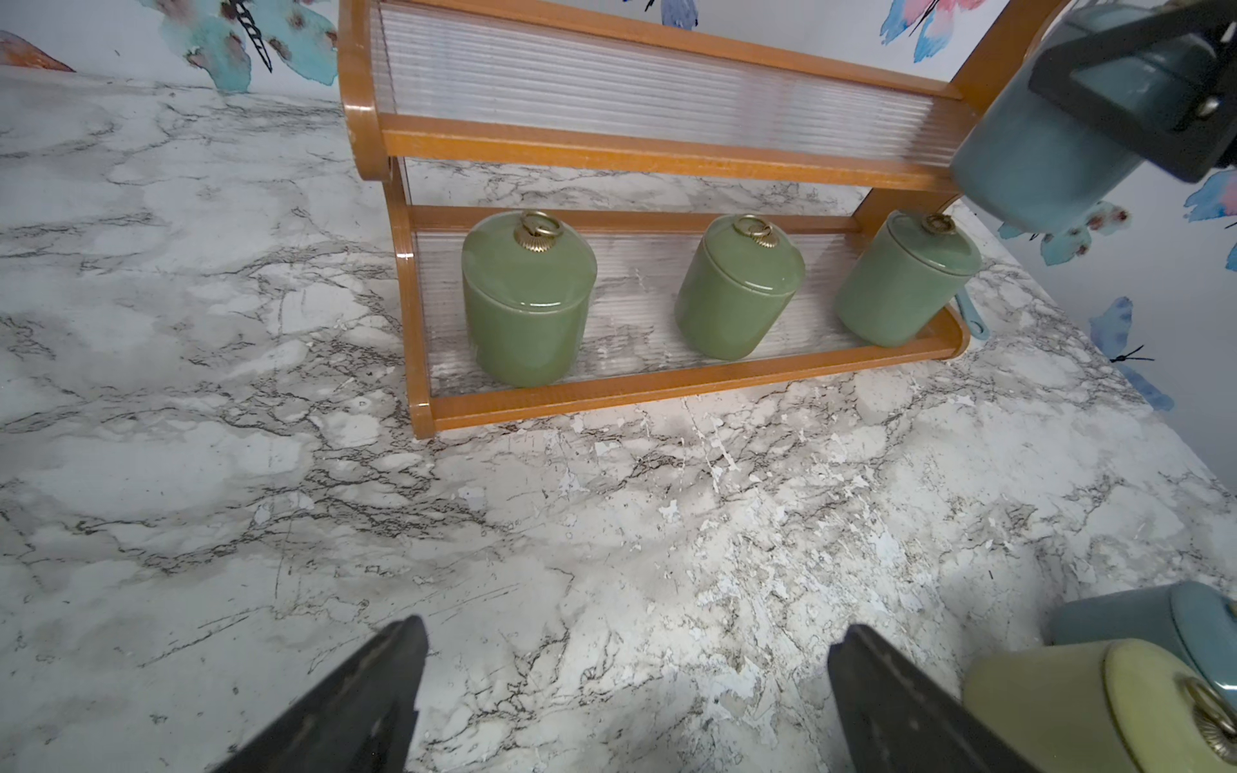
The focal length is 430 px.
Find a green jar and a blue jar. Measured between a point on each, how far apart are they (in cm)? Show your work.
Green jar: pixel (530, 264), depth ≈ 22.7 cm
Blue jar: pixel (1037, 165), depth ≈ 22.5 cm
Difference across the image ≈ 26.8 cm
Depth difference = 22.7 - 22.5 = 0.2 cm
Total distance = √(difference across the image² + depth difference²) = √(26.8² + 0.2²) = 26.8 cm
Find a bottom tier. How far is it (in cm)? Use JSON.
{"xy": [638, 363], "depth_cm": 33.9}
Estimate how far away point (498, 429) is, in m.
0.286
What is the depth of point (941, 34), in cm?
54.5
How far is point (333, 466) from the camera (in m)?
0.248
